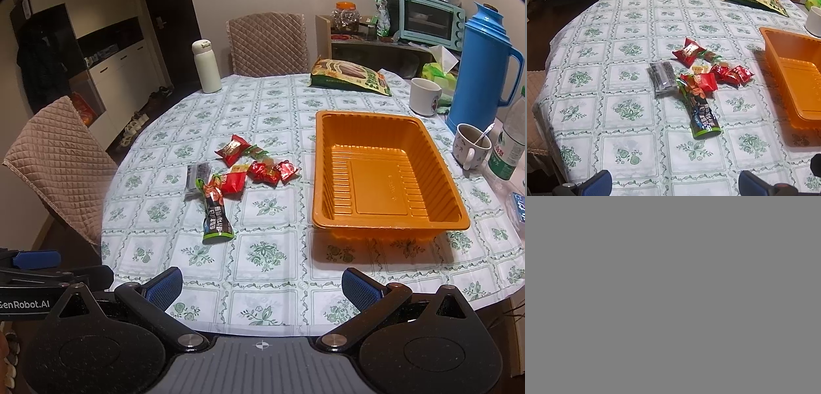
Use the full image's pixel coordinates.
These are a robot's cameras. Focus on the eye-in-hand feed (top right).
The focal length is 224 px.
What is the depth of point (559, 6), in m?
2.163
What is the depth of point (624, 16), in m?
0.577
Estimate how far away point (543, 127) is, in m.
0.416
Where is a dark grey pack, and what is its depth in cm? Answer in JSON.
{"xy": [663, 76], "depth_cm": 39.7}
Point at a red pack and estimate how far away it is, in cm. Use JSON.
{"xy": [688, 52], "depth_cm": 44.2}
